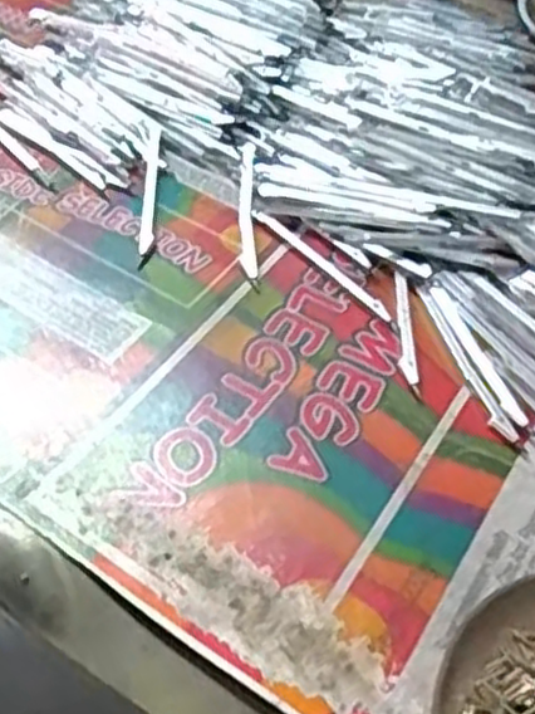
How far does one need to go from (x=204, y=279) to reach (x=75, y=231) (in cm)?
6.7

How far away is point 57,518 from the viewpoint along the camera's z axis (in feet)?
1.013

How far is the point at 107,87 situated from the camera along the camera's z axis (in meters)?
0.469

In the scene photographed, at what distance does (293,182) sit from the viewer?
0.433 m

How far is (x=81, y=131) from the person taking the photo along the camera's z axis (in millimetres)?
448

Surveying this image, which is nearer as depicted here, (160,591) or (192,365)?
(160,591)

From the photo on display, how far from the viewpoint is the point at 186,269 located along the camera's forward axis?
0.402 m

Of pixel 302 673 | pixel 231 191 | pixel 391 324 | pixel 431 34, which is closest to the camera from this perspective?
pixel 302 673

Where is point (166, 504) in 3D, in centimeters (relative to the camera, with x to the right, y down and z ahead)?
(-3.6, 5.3, 32.0)

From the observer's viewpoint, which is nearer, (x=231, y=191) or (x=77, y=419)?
(x=77, y=419)

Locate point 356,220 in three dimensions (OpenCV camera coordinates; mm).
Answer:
(41, -64, 415)

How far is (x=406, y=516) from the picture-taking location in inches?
13.01

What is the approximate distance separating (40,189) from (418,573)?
25.2 centimetres

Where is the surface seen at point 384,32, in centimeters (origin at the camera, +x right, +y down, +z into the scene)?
(6.7, -18.5, 49.9)

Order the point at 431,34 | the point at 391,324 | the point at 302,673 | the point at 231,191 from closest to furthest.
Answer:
1. the point at 302,673
2. the point at 391,324
3. the point at 231,191
4. the point at 431,34

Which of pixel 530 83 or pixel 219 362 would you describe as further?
pixel 530 83

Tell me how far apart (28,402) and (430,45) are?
0.986 ft

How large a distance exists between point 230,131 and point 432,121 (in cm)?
10.2

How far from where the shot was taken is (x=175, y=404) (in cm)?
35.2

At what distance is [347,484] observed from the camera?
1.104 feet

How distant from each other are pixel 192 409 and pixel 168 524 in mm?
53

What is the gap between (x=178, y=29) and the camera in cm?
48.0
